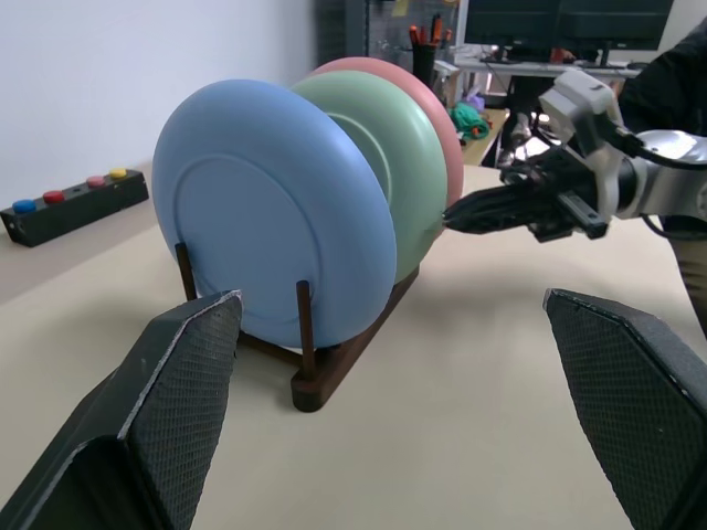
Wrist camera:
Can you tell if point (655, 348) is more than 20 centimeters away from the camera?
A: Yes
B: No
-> B: No
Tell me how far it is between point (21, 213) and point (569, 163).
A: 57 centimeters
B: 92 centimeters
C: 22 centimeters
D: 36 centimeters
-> A: 57 centimeters
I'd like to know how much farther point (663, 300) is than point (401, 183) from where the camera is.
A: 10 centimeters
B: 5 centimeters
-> A: 10 centimeters
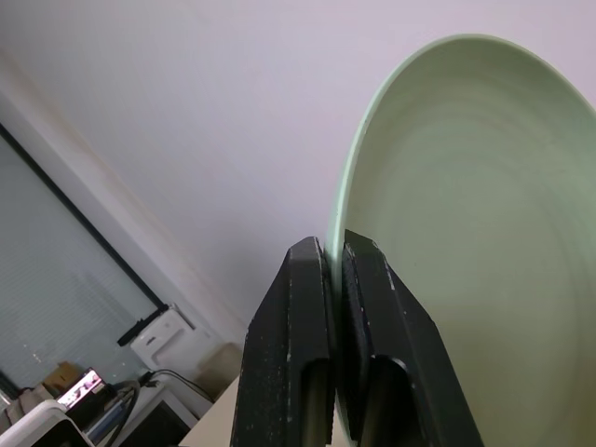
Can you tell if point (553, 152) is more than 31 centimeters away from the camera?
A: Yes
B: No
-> B: No
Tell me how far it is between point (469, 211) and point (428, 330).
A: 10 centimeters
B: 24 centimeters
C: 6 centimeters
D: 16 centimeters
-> A: 10 centimeters
